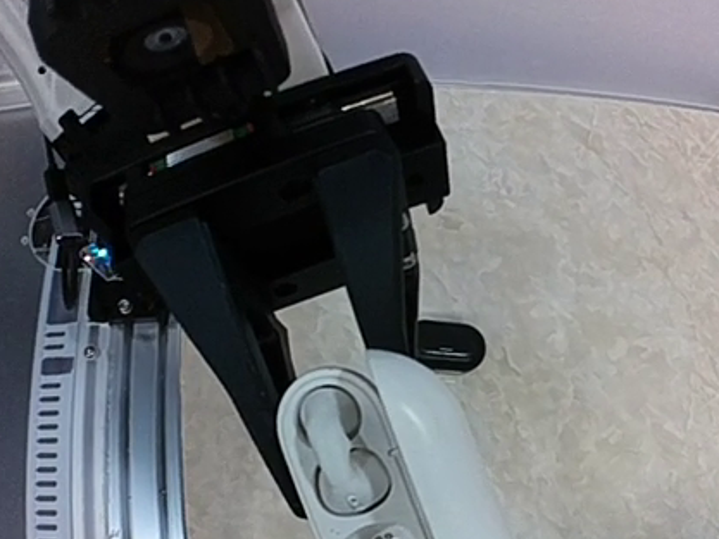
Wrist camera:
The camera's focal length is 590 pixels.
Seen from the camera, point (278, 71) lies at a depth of 10.8 centimetres.
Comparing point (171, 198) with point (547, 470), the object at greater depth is point (547, 470).
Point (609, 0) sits 57.4 centimetres from the camera.
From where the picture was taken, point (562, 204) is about 55.1 centimetres away.
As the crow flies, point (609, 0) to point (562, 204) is 25.5 centimetres.
